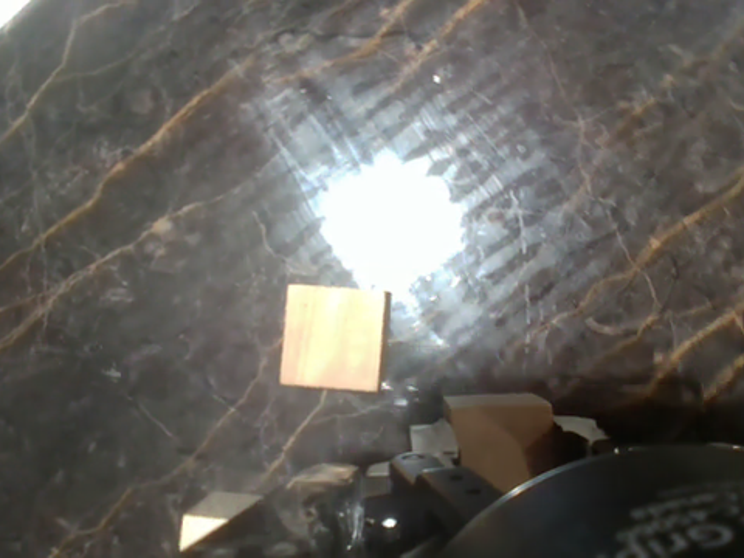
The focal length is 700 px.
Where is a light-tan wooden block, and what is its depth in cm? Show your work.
Pixel: (335, 316)
Edge pixels: (329, 388), (338, 288)
Size in the image = √((338 − 329)² + (388 − 288)²) = 100 px
Real size ≈ 2.9 cm
Distance = focal length × real size ÷ size in the image = 700 × 2.9 ÷ 100 = 20.3 cm
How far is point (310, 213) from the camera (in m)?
0.236
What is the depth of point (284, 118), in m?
0.238
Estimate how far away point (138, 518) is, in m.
0.236
